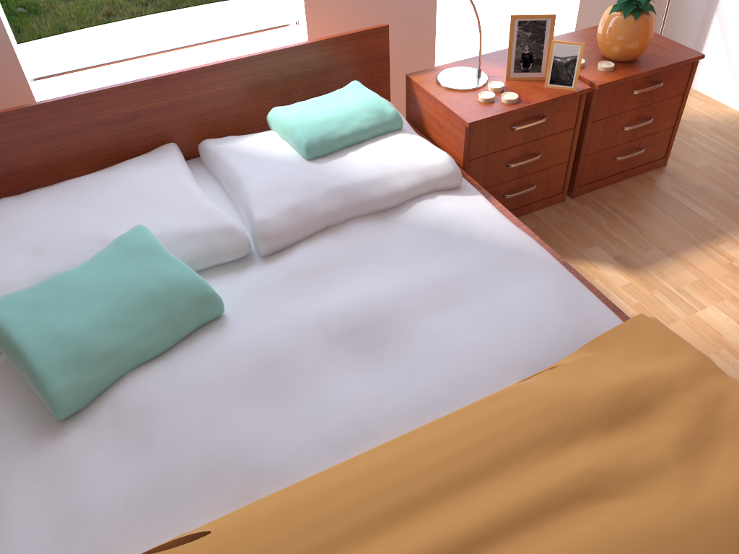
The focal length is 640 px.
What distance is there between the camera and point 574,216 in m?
2.17

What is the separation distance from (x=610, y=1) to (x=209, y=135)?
71.7 inches

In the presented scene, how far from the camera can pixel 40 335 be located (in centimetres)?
125

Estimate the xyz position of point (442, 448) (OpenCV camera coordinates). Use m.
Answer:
(0.13, 0.30, 1.13)

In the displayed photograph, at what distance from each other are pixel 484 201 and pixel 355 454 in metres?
0.86

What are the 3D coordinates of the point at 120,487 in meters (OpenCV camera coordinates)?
(-0.44, 0.37, 1.13)

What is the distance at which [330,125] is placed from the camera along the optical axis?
1783 millimetres

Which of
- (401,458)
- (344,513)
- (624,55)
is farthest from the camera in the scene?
(624,55)

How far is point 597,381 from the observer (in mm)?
1209

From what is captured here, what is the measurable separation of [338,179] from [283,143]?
0.86ft

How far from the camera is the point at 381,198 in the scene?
1.68 metres

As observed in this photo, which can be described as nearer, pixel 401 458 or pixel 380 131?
pixel 401 458

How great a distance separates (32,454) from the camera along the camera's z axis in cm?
118

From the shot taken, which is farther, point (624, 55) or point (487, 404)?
point (624, 55)

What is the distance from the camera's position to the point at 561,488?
1060 mm

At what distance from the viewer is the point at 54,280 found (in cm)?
136

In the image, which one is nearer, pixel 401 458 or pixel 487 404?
pixel 401 458

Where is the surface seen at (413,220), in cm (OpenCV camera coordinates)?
(11, -15, 168)

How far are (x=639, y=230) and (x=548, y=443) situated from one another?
1.21 m

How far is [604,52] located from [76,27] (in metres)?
3.08

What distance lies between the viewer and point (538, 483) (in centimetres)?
107

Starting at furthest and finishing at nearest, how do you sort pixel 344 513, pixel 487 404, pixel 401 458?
pixel 487 404 → pixel 401 458 → pixel 344 513

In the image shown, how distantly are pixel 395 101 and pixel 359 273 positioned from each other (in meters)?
1.19
